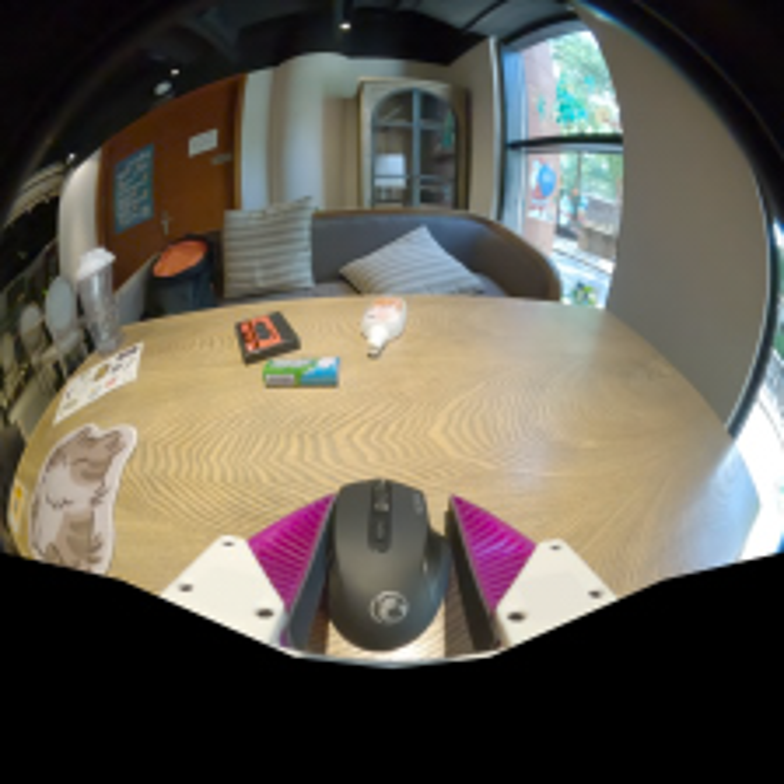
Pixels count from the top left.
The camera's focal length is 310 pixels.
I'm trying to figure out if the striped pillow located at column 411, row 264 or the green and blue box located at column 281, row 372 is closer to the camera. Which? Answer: green and blue box
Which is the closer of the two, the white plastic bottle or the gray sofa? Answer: white plastic bottle
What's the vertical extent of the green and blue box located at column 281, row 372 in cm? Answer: 2.2
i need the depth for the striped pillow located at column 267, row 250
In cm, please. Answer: 114.9
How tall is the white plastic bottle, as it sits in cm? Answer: 2.3
